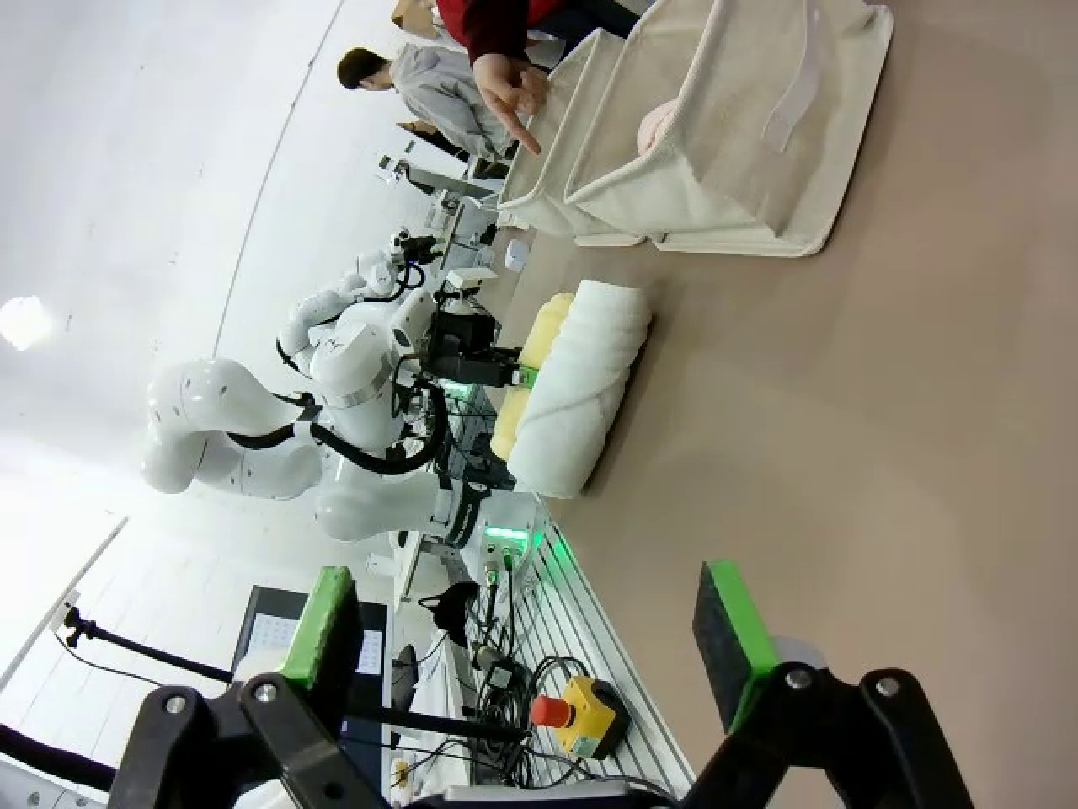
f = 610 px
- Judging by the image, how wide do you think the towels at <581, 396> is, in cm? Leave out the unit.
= 8.3
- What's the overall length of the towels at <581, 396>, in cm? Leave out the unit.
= 21.4
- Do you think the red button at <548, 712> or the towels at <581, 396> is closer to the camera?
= towels
